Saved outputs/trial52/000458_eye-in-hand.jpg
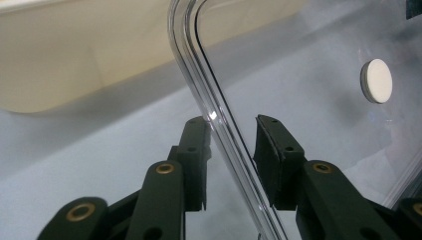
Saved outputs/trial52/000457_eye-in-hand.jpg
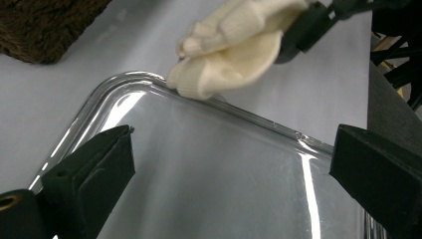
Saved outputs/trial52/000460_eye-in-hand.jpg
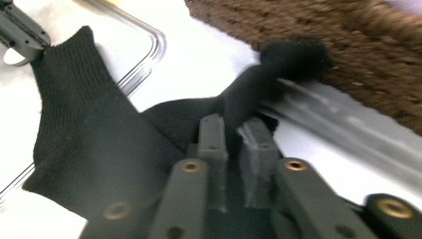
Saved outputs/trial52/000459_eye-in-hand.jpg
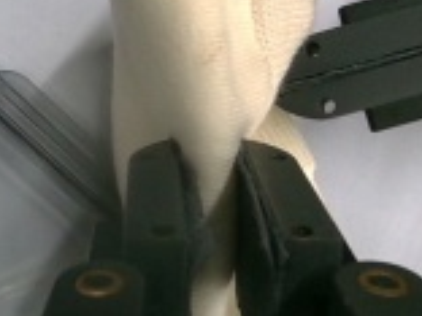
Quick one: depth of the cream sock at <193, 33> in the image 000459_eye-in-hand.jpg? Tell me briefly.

Looks like 8.6 cm.

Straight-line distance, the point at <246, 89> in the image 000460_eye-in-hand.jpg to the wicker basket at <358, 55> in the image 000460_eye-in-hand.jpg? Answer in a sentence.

That's roughly 6.7 cm.

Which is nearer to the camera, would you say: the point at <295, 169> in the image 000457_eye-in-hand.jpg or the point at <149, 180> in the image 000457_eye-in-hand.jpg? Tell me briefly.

Closer: the point at <149, 180> in the image 000457_eye-in-hand.jpg

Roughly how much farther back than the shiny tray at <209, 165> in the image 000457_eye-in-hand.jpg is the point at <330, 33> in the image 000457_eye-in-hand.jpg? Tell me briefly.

8.0 cm, approximately.

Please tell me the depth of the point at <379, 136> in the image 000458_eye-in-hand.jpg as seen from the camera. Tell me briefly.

Roughly 19.9 cm.

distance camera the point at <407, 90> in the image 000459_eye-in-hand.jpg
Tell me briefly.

11.8 cm from the camera.

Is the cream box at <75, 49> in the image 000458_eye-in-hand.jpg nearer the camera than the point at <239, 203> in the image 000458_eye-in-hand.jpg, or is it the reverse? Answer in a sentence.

The cream box at <75, 49> in the image 000458_eye-in-hand.jpg is closest.

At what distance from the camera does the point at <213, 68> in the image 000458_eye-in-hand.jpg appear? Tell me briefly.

Somewhere near 17.5 cm.

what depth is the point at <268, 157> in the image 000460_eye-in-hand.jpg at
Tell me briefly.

About 7.4 cm.

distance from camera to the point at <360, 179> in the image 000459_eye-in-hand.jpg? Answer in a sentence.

I'd estimate 18.6 cm.

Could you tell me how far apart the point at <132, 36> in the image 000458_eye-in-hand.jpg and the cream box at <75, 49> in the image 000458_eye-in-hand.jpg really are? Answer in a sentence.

They're about 2.9 cm apart.

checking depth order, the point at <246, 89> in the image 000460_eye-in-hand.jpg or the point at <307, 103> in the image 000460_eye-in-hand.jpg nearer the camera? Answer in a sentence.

That would be the point at <246, 89> in the image 000460_eye-in-hand.jpg.

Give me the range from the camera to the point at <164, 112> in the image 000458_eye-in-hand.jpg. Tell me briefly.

15.0 cm.

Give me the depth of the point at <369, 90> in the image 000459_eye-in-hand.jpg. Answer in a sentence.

It's roughly 11.9 cm from the lens.

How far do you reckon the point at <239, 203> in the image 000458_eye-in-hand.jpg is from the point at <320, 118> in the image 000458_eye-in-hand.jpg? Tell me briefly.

roughly 10.8 cm

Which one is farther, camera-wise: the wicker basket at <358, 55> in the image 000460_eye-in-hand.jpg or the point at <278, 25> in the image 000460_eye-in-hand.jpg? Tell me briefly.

The point at <278, 25> in the image 000460_eye-in-hand.jpg, by depth.

